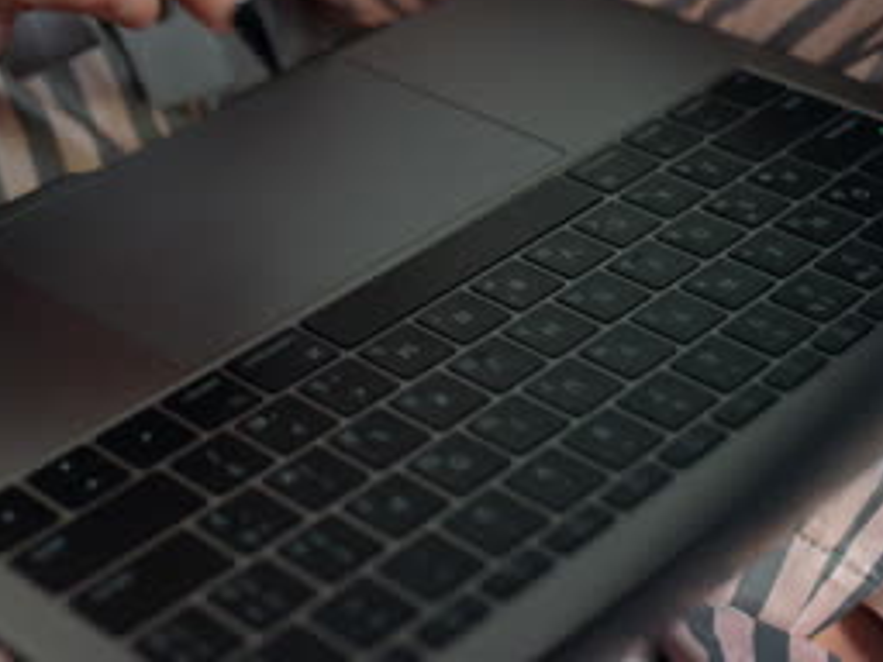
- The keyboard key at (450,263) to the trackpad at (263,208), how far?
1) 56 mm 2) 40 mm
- 1
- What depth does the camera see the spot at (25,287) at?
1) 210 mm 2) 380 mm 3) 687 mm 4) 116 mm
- 3
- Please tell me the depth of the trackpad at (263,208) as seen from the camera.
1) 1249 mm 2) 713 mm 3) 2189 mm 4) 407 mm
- 2
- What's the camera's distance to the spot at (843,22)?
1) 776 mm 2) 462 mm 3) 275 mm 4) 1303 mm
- 1
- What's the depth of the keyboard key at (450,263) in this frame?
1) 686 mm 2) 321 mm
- 1
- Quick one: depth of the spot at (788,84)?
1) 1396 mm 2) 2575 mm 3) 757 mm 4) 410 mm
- 3
